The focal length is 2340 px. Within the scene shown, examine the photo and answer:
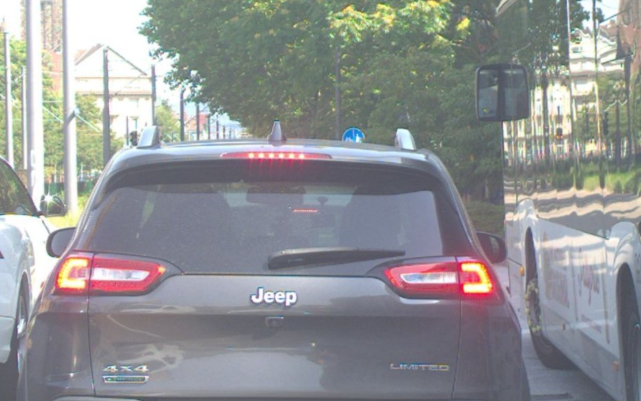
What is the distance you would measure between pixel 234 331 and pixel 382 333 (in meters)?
0.50

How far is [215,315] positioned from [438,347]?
0.76 meters

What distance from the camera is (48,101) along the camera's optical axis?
153 feet

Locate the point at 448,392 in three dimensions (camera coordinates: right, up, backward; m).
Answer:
(0.43, -0.64, -7.88)

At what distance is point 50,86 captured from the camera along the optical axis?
1831 inches

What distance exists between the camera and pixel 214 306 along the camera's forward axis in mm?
7817

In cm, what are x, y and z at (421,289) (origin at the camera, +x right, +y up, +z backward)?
(34, -30, -788)

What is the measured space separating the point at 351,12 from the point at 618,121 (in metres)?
58.8

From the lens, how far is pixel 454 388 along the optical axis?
7888 millimetres

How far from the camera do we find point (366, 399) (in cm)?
784

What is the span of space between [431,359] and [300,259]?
553mm

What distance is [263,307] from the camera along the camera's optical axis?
25.7 feet

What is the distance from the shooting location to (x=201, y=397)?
25.7 feet

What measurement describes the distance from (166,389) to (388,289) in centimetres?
82

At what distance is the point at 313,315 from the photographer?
25.7 feet

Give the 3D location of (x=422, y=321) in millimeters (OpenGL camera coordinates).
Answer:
(341, -403, -7850)

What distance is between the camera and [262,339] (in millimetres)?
7806
